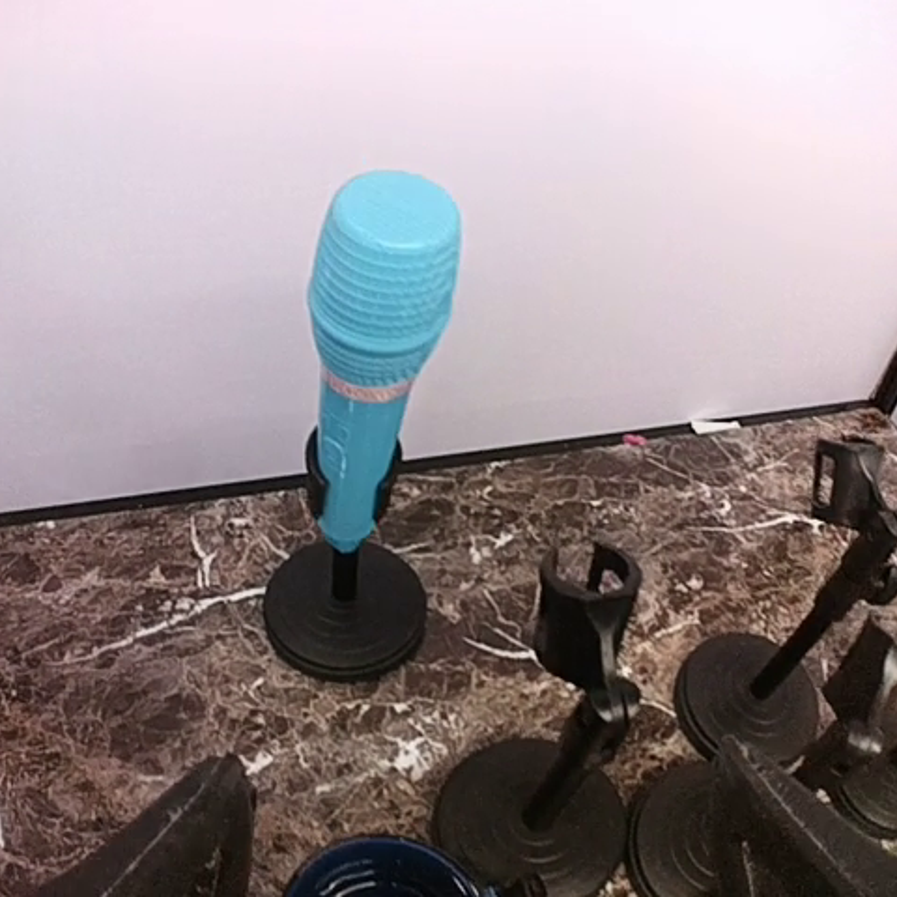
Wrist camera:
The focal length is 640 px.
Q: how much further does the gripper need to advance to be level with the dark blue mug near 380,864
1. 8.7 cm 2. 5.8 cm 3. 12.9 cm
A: 1
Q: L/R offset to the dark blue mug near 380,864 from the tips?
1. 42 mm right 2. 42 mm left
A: 2
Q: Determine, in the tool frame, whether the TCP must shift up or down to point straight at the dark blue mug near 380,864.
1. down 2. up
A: 1
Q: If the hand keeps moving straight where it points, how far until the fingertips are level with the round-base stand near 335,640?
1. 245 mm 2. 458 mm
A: 1
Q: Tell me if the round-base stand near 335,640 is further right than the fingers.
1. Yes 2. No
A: 2
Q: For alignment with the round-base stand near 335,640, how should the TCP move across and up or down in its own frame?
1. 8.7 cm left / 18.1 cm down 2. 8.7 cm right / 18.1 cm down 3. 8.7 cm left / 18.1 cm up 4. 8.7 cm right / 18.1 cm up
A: 1
